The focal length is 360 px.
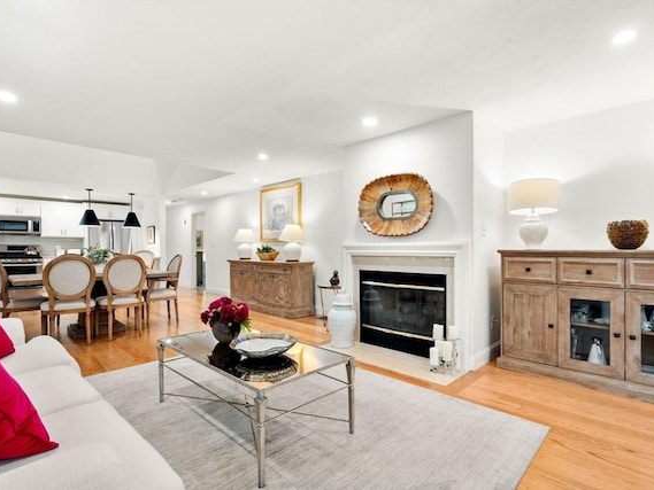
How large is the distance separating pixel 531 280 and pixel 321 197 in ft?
11.6

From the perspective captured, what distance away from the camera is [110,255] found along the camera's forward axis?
21.0 feet

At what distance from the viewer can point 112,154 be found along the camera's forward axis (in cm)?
656

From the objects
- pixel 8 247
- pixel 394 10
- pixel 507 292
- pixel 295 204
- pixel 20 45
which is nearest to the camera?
pixel 394 10

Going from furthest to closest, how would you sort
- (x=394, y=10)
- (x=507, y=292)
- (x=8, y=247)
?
(x=8, y=247), (x=507, y=292), (x=394, y=10)

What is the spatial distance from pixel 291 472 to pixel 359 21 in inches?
93.0

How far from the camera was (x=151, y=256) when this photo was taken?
6949 millimetres

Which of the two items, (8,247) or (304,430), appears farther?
(8,247)

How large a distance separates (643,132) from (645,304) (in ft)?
4.84

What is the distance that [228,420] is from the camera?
228 cm

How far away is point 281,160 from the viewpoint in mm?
5024

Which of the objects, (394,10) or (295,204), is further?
(295,204)

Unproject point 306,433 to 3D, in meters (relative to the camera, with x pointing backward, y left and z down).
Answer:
(-2.12, 0.12, 1.11)

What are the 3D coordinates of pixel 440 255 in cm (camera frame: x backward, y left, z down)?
(-334, -107, 10)

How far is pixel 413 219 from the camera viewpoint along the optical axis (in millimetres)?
3600

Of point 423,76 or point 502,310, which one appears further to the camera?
point 502,310

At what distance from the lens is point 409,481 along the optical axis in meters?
1.68

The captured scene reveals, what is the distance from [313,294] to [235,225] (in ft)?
9.45

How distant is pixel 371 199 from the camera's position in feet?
12.9

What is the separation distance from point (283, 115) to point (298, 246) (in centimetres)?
282

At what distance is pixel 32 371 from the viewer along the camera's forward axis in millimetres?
1876

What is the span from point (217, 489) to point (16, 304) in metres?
4.03

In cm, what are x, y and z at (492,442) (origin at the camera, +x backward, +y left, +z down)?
(-200, -94, 112)
